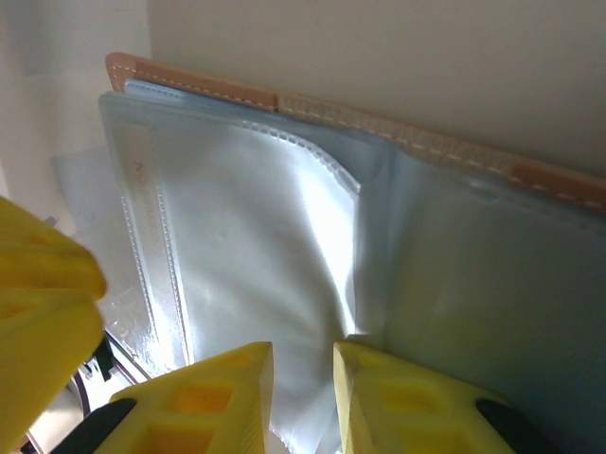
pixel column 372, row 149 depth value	65 millimetres
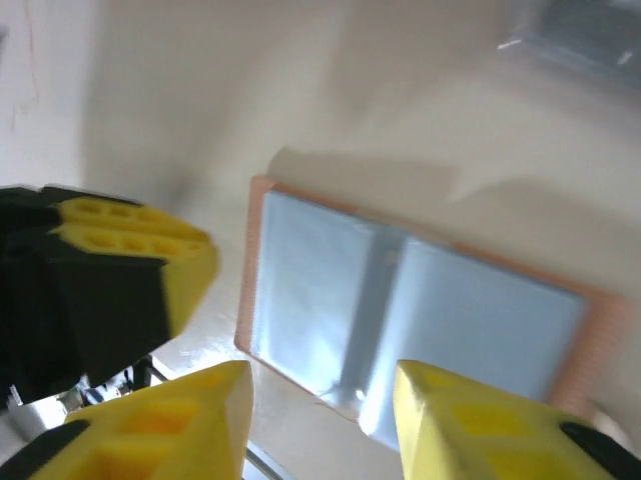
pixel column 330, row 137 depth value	173 millimetres
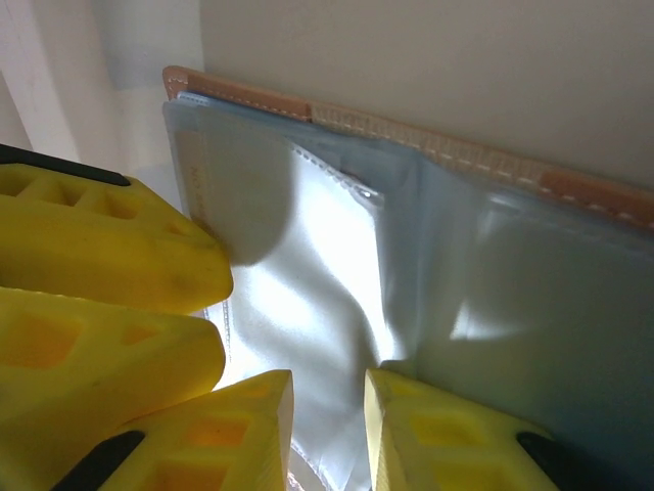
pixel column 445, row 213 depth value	64 millimetres
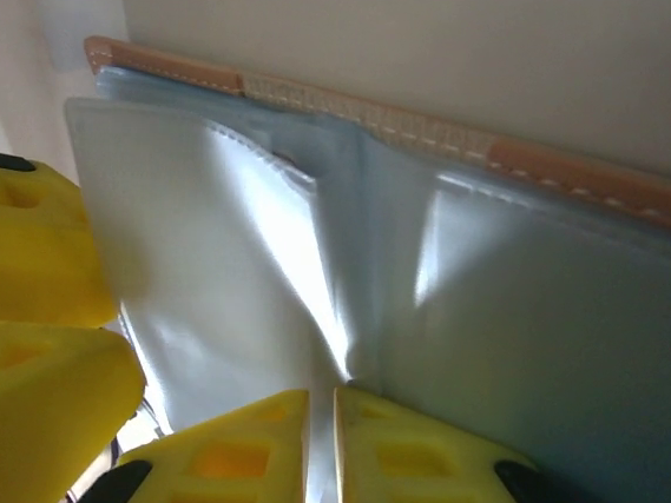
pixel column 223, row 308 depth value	111 millimetres
